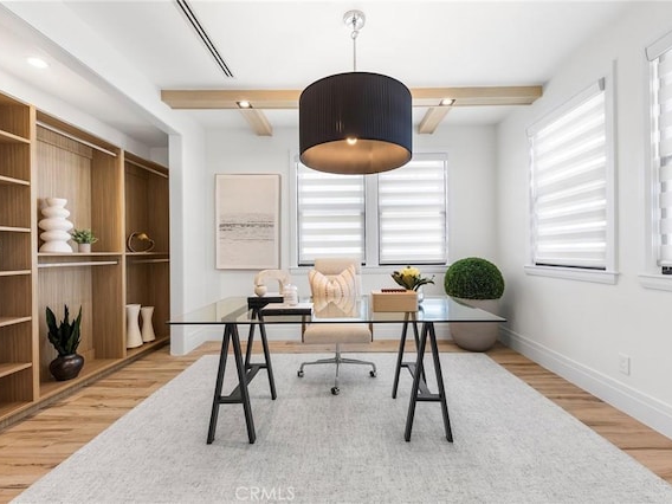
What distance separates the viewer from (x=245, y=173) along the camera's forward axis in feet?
14.5

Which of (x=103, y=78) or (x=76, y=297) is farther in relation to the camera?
(x=76, y=297)

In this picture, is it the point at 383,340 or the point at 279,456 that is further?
the point at 383,340

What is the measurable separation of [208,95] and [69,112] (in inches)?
49.0

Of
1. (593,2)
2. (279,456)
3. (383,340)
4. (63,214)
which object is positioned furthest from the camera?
(383,340)

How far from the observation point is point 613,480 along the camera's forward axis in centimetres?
162

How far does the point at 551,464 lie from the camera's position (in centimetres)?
176

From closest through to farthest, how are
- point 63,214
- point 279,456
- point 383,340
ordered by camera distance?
point 279,456 < point 63,214 < point 383,340

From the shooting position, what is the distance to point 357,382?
9.50 ft

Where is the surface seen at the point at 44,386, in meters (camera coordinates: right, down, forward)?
(-2.26, 1.04, 2.77)

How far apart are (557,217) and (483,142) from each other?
1650 millimetres

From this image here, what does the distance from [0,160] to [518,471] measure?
3.73 m

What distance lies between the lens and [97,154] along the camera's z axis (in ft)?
11.7

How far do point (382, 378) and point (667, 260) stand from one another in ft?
6.93

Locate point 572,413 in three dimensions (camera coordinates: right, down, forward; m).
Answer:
(1.58, 1.08, 2.31)

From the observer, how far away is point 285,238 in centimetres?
441

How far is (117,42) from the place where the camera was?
2644 mm

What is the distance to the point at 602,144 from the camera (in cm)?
255

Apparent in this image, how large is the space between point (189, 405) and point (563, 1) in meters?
3.72

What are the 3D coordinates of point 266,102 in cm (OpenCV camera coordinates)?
(-67, -145, 341)

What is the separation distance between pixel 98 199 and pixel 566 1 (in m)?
4.20

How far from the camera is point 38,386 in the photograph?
2.52 meters
